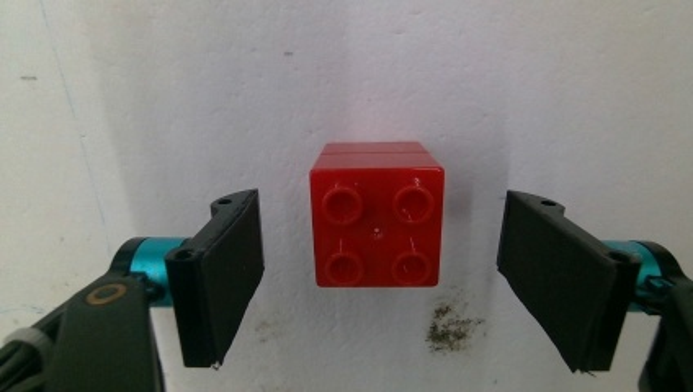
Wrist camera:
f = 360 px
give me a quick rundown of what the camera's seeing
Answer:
A red plastic brick with four round studs facing the camera sits between two open black gripper fingers. Behind it is a scuffed white surface with a dark speckled patch below and to the right of the brick. Both fingers have teal parts on their outer sides.
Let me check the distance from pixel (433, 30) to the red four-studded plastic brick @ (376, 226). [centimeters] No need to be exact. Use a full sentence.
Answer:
The direct distance between pixel (433, 30) and the red four-studded plastic brick @ (376, 226) works out to 7 centimetres.
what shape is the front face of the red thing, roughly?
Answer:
It's roughly square.
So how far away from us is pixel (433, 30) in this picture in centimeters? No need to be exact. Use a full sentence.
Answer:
The depth of pixel (433, 30) is 11 centimetres.
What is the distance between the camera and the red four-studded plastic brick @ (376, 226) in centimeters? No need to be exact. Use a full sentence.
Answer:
From the lens, the red four-studded plastic brick @ (376, 226) is about 8 centimetres away.
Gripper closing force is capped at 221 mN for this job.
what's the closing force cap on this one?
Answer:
The cap is 221 mN.
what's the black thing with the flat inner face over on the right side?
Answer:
It's one of the gripper's fingers.
